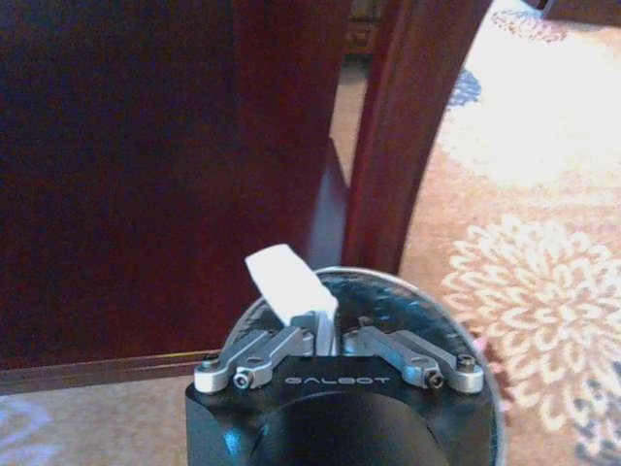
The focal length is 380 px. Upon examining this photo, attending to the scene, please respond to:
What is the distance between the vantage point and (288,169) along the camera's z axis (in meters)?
0.746

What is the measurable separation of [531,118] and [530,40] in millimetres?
593

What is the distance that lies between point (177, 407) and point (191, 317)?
0.415 ft

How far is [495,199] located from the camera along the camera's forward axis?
86.8cm

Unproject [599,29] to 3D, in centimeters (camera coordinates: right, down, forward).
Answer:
(124.8, -87.5, 160.6)

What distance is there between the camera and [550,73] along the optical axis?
130.7 cm

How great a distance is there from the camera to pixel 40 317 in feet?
1.730

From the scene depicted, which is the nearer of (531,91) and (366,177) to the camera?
(366,177)

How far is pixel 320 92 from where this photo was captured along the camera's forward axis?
69.6 centimetres

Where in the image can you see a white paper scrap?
(288, 281)

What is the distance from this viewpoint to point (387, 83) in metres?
0.318

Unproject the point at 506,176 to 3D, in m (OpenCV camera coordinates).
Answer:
(0.494, -0.145, 0.926)

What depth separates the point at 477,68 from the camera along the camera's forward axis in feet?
4.167

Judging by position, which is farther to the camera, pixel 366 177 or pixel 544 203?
pixel 544 203

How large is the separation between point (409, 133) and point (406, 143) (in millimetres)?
10

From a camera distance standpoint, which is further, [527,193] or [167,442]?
[527,193]

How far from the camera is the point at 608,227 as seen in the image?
83.8 centimetres
